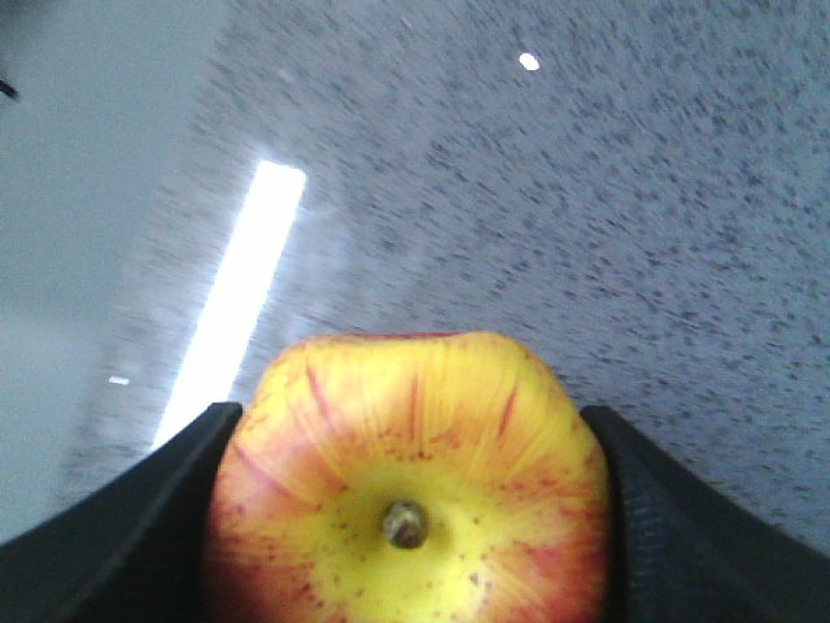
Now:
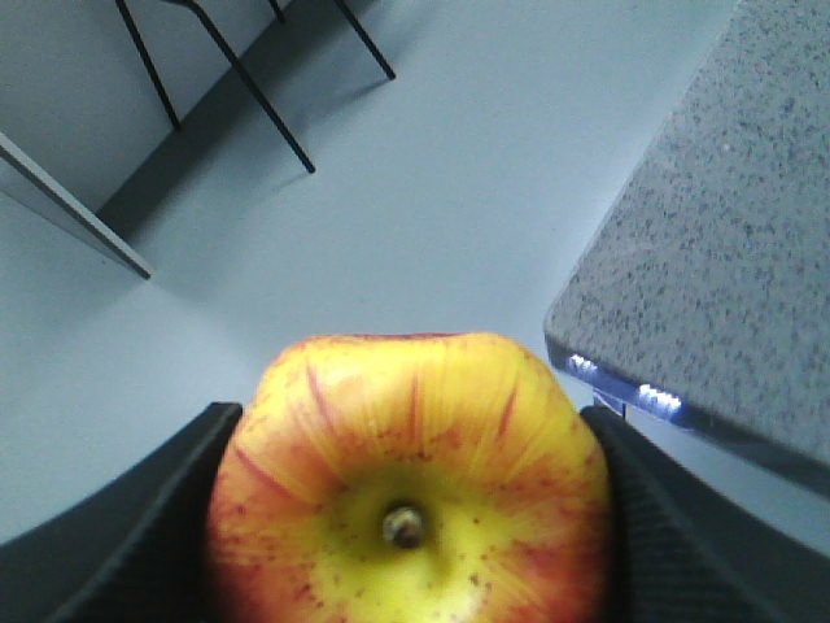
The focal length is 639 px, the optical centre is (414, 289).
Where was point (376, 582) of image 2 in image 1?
moved
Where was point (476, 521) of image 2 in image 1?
moved
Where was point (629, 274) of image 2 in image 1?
hidden
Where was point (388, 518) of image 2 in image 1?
moved
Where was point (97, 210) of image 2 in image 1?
out of view
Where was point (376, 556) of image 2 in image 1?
moved
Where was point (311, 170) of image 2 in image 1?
[20, 103]
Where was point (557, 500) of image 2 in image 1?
moved
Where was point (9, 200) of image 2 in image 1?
out of view
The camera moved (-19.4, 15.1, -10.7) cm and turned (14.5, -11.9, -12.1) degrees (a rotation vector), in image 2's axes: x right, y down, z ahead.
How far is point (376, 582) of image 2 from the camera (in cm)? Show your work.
Match in image 1: it moved, so can't triangulate
Depth ≈ 9.4 cm
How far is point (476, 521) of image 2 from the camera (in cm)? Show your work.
Match in image 1: it moved, so can't triangulate
Depth ≈ 9.8 cm
